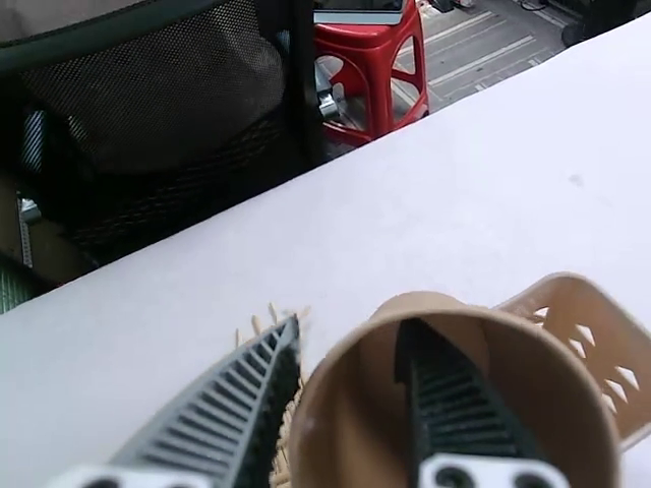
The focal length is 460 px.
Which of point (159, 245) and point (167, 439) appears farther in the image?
point (159, 245)

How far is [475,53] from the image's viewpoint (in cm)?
155.7

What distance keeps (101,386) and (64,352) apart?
0.048m

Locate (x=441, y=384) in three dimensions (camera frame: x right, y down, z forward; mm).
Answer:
(28, 32, 104)

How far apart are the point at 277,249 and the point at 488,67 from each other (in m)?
1.383

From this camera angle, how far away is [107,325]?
393 millimetres

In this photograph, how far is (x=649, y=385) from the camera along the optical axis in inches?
8.15

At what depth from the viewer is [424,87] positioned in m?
1.327

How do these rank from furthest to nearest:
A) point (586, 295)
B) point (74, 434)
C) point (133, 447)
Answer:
point (74, 434)
point (586, 295)
point (133, 447)

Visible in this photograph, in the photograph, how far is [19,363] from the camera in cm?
38.7

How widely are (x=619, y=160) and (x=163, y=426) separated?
1.475ft

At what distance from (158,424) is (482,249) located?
0.339 m

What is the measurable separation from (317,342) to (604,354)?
0.199 m

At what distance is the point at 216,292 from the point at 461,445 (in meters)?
0.330

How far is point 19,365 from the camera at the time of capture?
386 millimetres

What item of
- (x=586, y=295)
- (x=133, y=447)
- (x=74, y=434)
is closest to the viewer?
(x=133, y=447)

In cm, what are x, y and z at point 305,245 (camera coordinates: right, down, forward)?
(-0.9, 0.5, 40.7)

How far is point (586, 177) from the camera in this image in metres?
0.405

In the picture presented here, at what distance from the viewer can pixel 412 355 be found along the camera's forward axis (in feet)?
0.378

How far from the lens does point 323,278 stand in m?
0.391

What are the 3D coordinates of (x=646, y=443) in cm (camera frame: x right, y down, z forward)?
(21.8, 13.5, 30.3)

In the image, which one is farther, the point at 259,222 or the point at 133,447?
the point at 259,222

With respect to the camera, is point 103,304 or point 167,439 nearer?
point 167,439
